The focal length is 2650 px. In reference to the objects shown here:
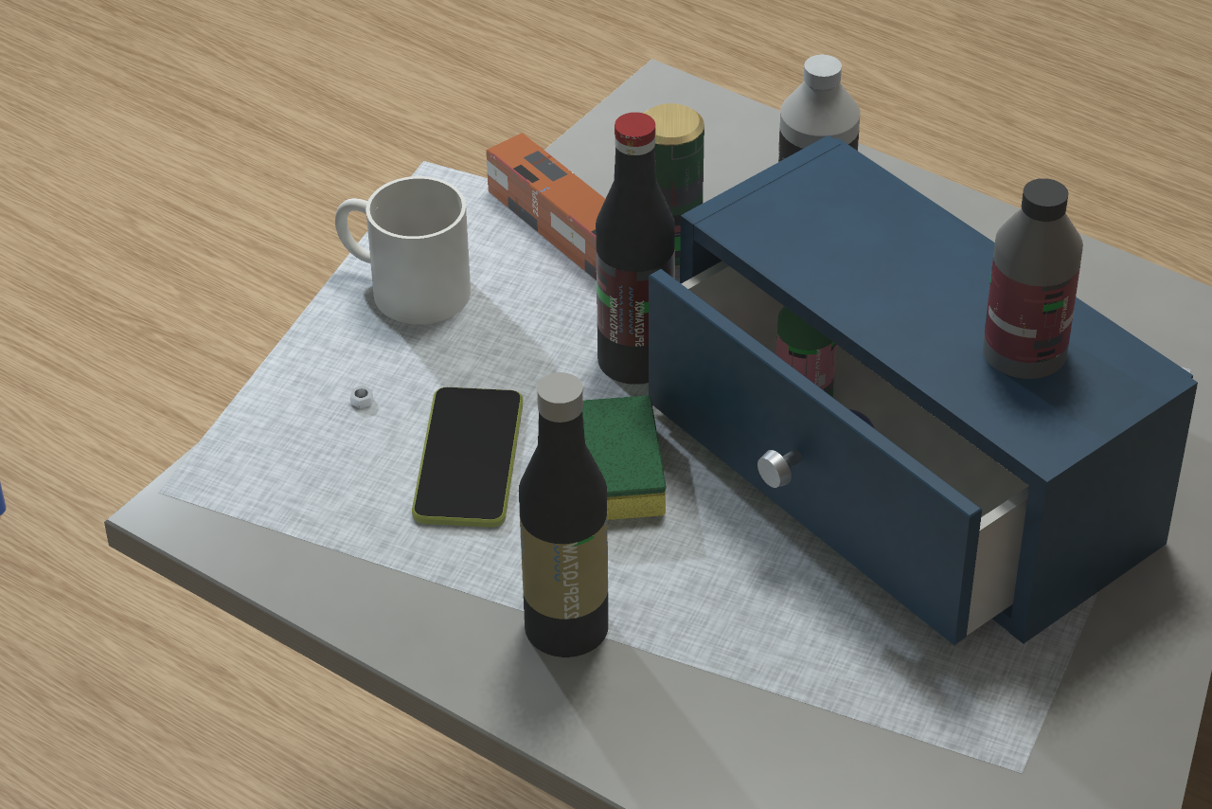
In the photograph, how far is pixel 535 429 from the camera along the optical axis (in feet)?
6.712

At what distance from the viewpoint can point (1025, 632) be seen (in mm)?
1872

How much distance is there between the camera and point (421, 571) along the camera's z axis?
193.7cm

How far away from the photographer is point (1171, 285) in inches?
85.20

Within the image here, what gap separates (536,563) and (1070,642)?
1.268 ft

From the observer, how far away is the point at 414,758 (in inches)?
105.07

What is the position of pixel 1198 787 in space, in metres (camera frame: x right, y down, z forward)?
(0.312, 0.202, 1.398)

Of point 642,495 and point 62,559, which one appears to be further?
point 62,559

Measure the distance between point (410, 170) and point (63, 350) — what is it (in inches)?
20.32

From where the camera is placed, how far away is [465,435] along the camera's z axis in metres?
2.030

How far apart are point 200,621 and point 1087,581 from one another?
3.937 ft

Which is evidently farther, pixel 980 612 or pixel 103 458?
pixel 103 458

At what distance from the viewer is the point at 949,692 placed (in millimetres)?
1847

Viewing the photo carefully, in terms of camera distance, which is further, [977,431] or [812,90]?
[812,90]

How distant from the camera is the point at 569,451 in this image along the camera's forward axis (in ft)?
5.769

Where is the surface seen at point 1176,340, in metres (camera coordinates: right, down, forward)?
(0.454, -0.051, 2.115)

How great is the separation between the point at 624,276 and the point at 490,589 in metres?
0.265

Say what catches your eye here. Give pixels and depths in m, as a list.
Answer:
- nut [361,393]: 2.072 m
